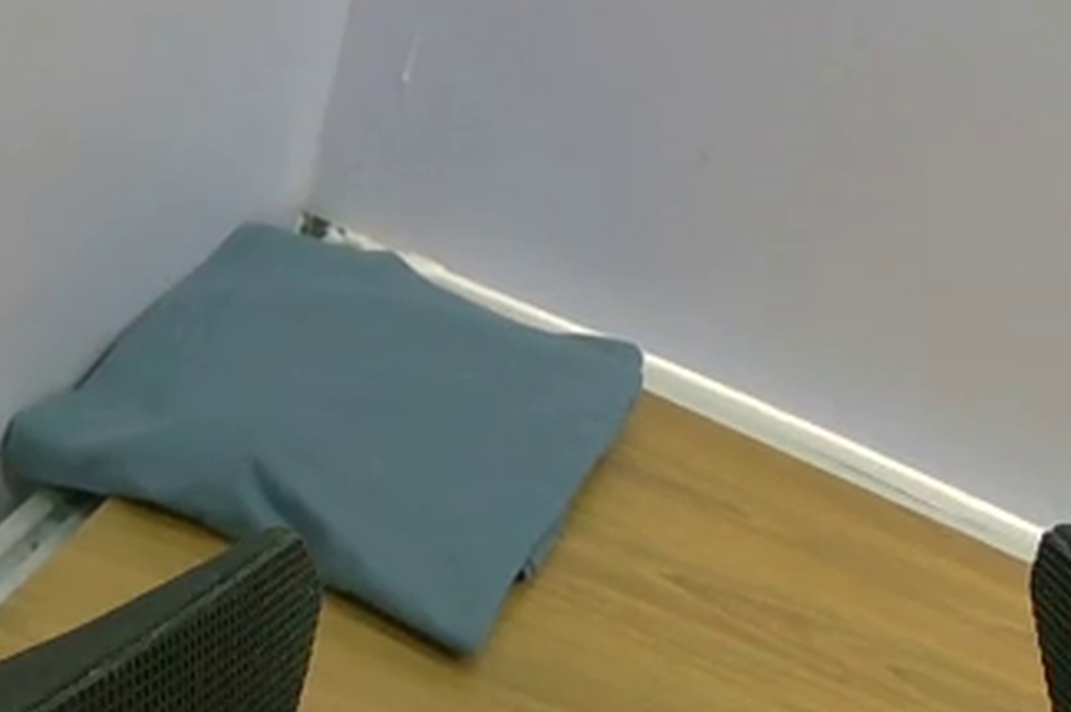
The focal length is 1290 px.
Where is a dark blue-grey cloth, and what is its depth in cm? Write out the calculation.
Position in the image: (311, 390)
Edge pixels: (127, 331), (564, 507)
Size in pixels = sqrt((564 - 127)^2 + (507 - 331)^2) = 471 px
True size: about 22.5 cm
Depth = focal length * true size / size in pixels = 1290 * 22.5 / 471 = 61.6 cm
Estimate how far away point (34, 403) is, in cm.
55.7
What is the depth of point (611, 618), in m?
0.591
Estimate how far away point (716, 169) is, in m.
0.707
